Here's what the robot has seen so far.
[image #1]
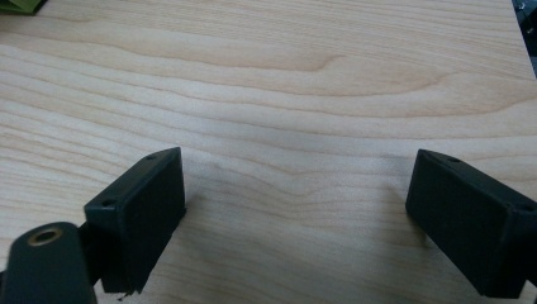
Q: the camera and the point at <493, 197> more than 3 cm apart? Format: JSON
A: {"result": true}
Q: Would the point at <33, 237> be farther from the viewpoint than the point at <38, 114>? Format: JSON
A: {"result": false}
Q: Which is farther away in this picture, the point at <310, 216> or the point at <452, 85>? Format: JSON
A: {"result": "point at <452, 85>"}
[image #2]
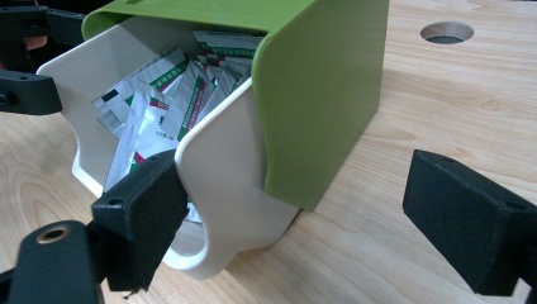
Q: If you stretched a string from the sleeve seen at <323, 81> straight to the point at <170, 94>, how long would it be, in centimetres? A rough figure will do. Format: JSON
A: {"result_cm": 11}
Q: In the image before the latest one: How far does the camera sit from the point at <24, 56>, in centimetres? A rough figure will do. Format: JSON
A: {"result_cm": 14}
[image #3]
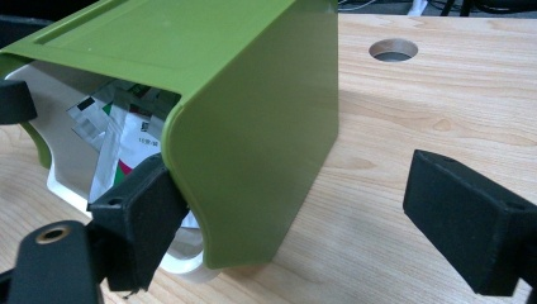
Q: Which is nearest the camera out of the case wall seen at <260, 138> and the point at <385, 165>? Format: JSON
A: {"result": "case wall seen at <260, 138>"}
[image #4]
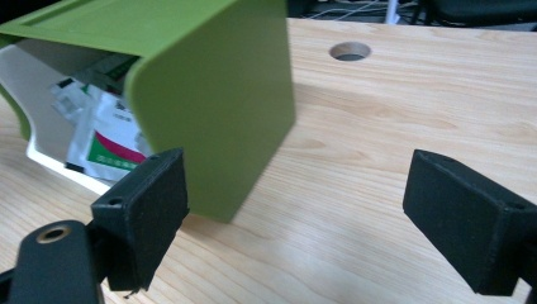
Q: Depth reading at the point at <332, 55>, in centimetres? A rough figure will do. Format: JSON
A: {"result_cm": 35}
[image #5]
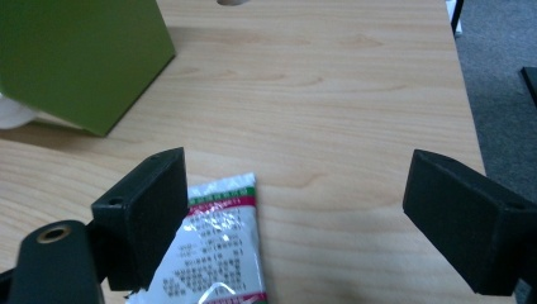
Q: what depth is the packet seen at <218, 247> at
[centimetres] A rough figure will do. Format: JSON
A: {"result_cm": 14}
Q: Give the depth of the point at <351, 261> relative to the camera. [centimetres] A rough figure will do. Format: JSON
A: {"result_cm": 14}
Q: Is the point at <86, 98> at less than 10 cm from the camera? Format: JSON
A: {"result": false}
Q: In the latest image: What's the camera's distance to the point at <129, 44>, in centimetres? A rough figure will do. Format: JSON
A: {"result_cm": 22}
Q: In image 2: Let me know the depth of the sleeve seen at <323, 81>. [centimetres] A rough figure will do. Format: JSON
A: {"result_cm": 14}
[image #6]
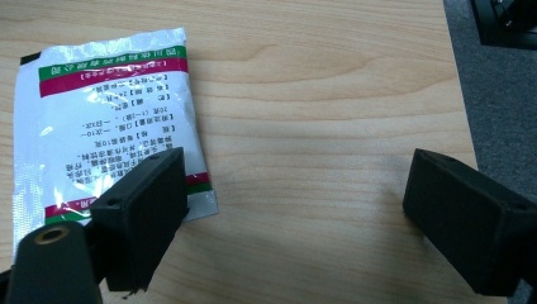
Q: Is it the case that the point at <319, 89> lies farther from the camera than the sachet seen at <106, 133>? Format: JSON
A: {"result": true}
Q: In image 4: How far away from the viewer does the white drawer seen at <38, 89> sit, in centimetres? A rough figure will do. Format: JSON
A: {"result_cm": 18}
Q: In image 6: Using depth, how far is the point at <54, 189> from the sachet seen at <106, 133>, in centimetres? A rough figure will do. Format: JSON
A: {"result_cm": 3}
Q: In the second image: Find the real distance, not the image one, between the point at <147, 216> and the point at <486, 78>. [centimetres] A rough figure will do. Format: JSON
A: {"result_cm": 29}
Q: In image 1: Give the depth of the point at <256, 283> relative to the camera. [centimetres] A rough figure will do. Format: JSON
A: {"result_cm": 9}
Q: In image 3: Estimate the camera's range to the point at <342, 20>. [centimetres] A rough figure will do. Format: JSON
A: {"result_cm": 37}
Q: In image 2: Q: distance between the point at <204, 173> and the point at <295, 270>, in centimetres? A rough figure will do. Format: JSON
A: {"result_cm": 11}
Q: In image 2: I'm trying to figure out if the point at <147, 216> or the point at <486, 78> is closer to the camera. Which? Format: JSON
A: {"result": "point at <147, 216>"}
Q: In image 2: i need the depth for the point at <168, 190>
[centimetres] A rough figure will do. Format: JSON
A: {"result_cm": 7}
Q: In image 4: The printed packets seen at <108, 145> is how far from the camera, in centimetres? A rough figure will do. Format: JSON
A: {"result_cm": 16}
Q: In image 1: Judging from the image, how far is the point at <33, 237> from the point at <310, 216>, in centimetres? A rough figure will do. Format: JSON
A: {"result_cm": 8}
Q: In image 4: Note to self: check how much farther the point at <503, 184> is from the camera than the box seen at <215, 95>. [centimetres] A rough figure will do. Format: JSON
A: {"result_cm": 4}
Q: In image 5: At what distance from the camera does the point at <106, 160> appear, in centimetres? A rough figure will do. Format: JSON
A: {"result_cm": 20}
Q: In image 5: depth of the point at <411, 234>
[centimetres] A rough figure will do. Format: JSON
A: {"result_cm": 14}
